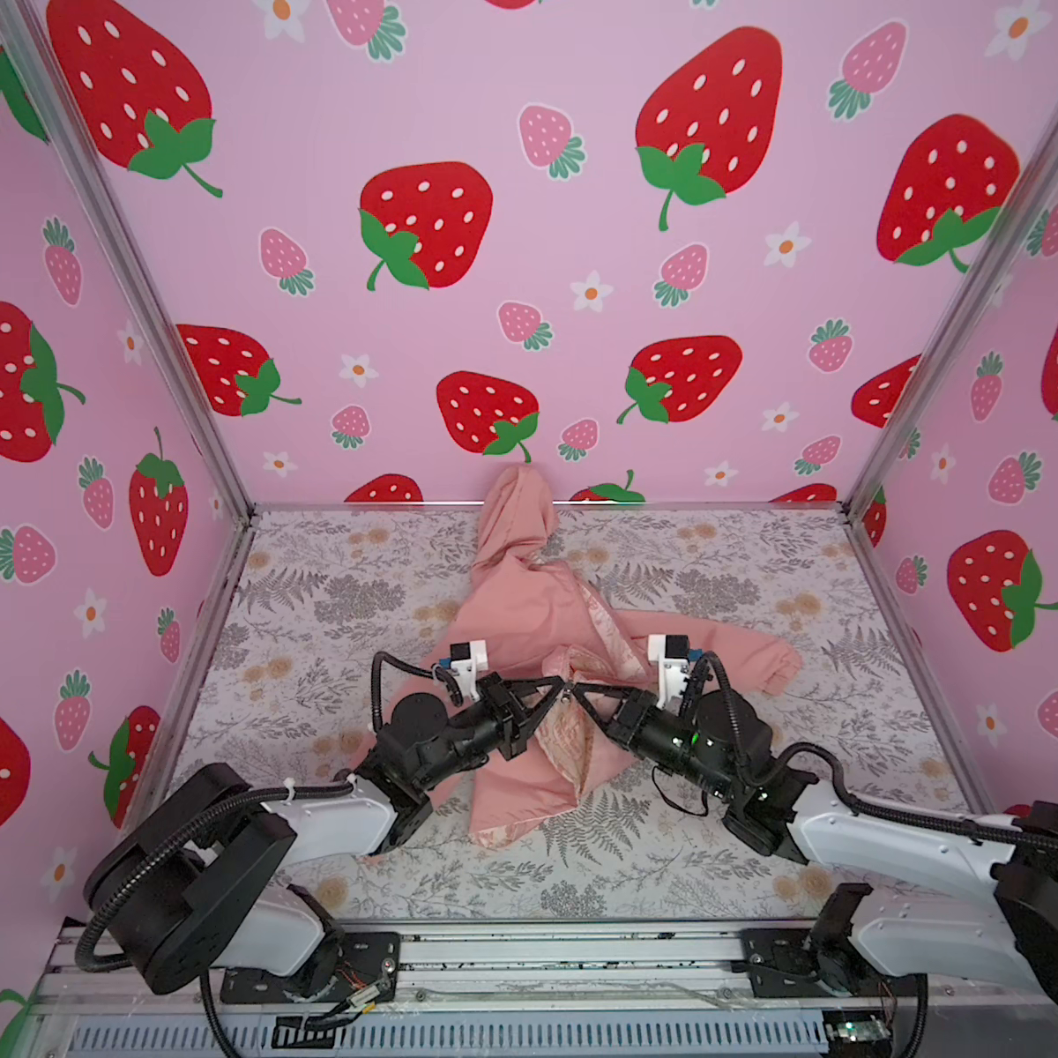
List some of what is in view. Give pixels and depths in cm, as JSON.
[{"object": "aluminium base rail frame", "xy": [553, 991], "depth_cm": 74.5}]
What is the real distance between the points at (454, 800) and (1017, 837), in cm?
62.5
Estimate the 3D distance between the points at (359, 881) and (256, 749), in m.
0.25
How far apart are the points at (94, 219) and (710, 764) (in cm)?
100.1
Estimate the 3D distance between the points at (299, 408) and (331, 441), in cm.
7.9
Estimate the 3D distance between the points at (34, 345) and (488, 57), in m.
0.62
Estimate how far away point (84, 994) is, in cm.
74.4
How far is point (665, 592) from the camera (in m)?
1.11
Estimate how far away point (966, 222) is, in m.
0.88
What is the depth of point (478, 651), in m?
0.80
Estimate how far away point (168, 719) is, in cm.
101.4
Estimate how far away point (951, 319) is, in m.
0.97
